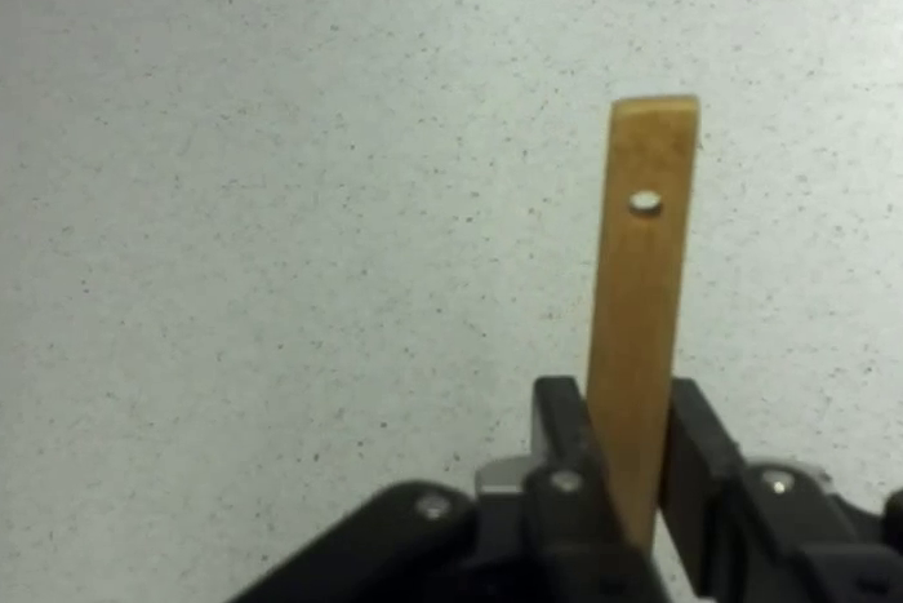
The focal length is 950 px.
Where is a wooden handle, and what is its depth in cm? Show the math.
Location: (648, 156)
Edges: (593, 316), (677, 324)
Apparent size = sqrt((677 - 593)**2 + (324 - 316)**2) = 84 px
Physical size ~ 1.3 cm
Distance from the camera = focal length * physical size / apparent size = 950 * 1.3 / 84 = 14.7 cm
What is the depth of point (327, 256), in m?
0.374
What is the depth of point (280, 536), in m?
0.354
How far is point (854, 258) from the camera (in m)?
0.313
